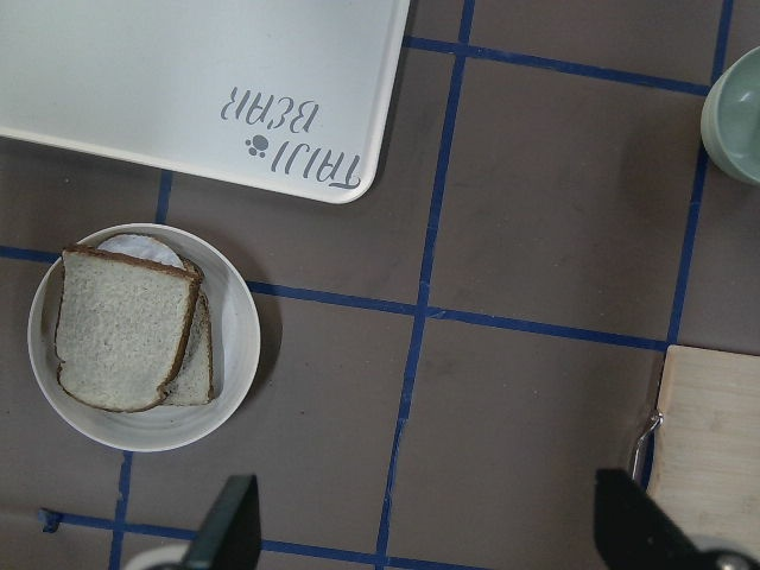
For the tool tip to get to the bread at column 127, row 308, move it 224 mm to the left, 5 mm up and 299 mm forward.
